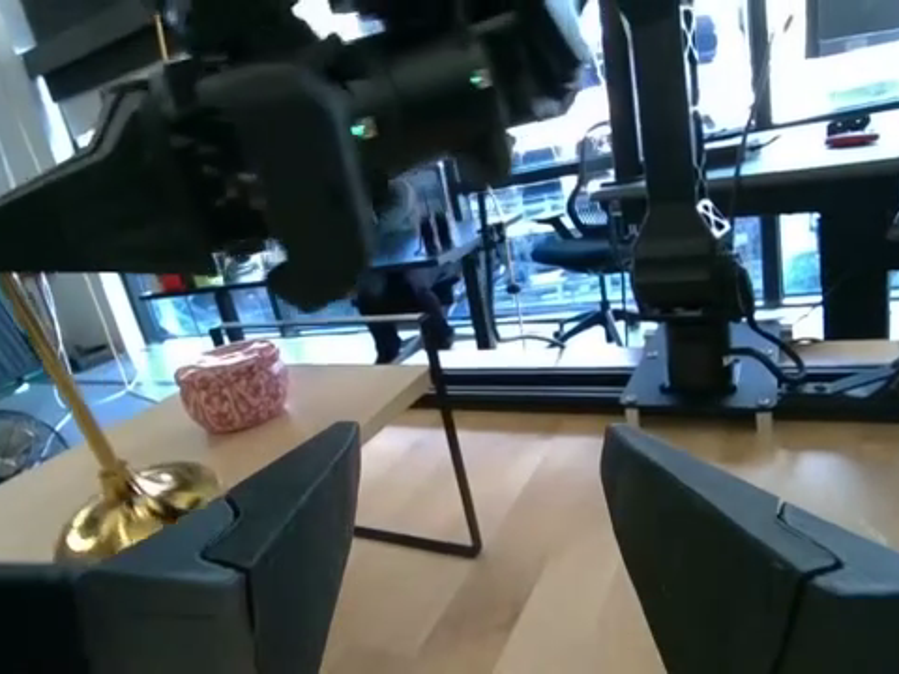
Distance of the pink patterned bowl at pixel [233, 384] from the gripper fingertips? Report lengths in centimeters. Format: JSON
Answer:
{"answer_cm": 26.5}
